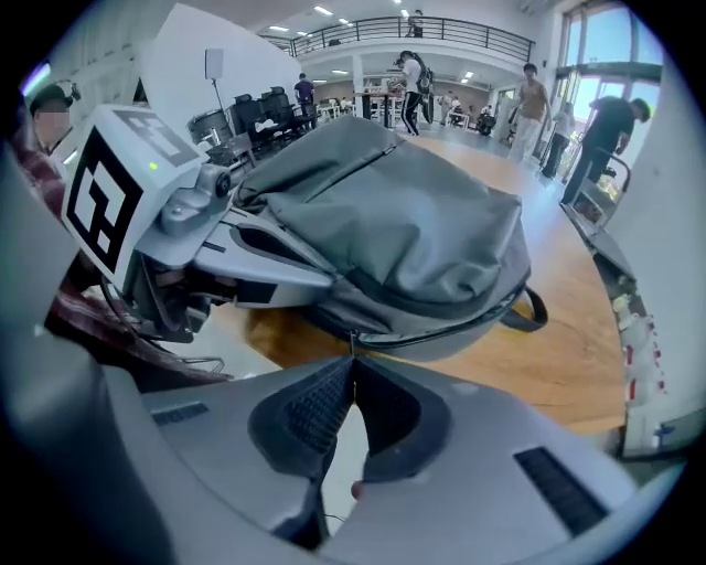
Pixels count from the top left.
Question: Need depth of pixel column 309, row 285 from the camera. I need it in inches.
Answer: around 4.6 in

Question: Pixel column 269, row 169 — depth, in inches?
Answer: around 8.5 in

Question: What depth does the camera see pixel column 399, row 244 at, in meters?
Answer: around 0.131 m

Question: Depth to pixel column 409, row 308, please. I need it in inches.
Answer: around 5.0 in

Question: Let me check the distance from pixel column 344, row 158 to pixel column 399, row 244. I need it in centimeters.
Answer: around 21.4 cm

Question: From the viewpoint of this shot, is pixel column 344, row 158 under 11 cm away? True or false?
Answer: false

